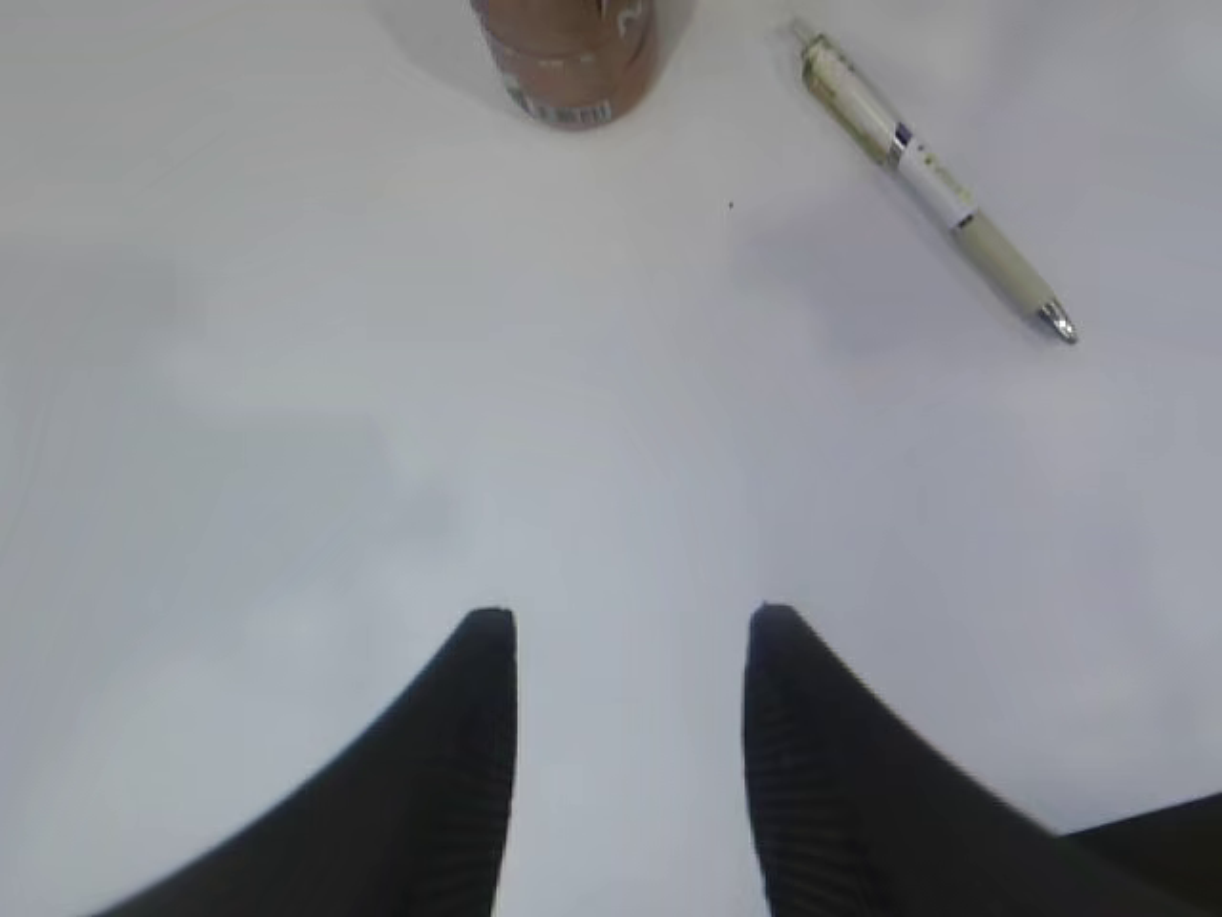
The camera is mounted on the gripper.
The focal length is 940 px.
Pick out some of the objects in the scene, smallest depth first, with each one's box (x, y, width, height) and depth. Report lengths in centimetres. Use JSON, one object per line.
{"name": "brown bottle", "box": [474, 0, 183, 130], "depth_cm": 29.0}
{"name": "beige pen", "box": [790, 21, 289, 323], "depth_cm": 33.3}

